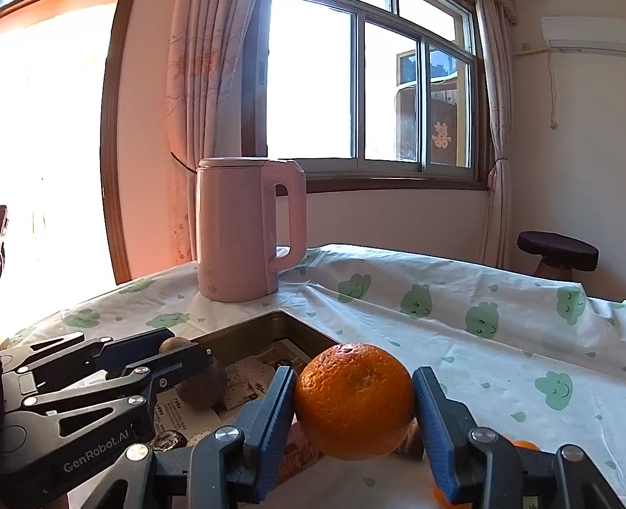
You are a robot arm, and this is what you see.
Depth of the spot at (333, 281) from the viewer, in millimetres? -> 469 mm.
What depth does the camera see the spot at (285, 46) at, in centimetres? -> 120.3 cm.
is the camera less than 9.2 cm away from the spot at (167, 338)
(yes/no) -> No.
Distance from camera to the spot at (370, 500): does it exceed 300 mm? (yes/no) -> No.
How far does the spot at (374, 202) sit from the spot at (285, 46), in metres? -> 0.899 m.
